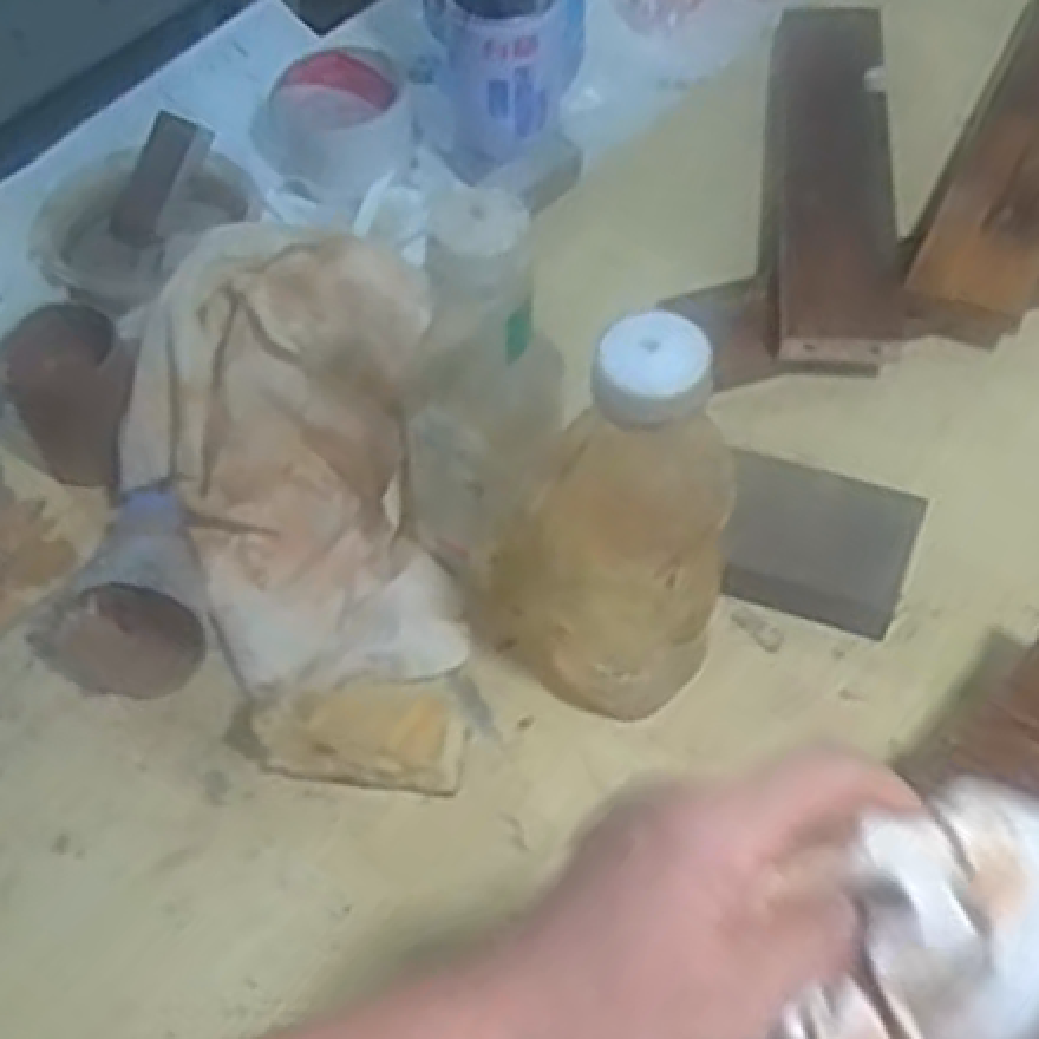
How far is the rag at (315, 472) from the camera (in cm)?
65.3
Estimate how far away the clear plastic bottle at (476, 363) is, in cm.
59.3
